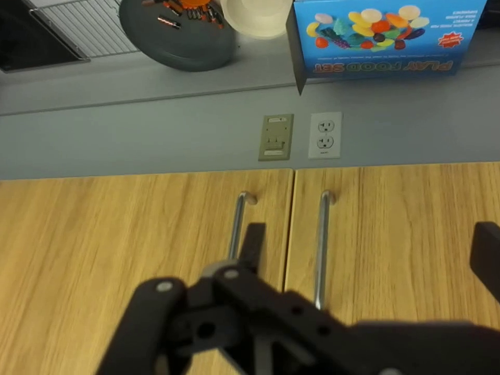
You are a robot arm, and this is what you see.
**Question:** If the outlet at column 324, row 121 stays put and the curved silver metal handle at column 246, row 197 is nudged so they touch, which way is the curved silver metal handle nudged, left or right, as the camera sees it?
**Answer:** Right.

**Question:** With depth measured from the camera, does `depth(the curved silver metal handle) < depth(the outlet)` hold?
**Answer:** Yes.

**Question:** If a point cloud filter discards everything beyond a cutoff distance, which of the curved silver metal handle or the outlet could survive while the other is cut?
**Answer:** The curved silver metal handle.

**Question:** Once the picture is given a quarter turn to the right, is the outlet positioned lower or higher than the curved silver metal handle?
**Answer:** Lower.

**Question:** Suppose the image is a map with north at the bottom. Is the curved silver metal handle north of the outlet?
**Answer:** Yes.

